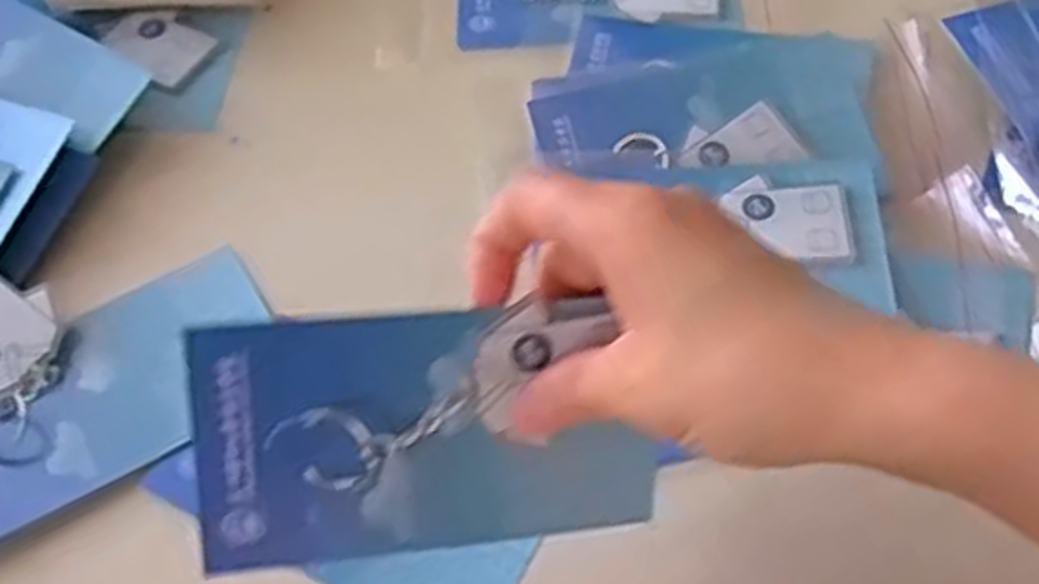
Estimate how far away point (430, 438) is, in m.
0.327
